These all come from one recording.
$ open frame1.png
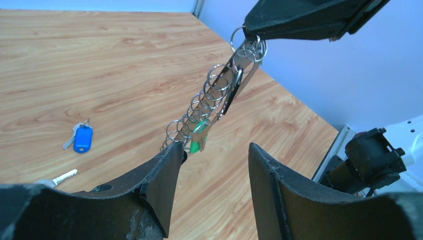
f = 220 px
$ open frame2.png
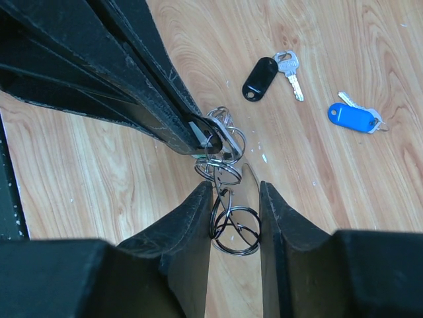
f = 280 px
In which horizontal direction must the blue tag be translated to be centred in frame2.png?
left
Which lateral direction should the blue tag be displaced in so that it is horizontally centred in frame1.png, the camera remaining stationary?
right
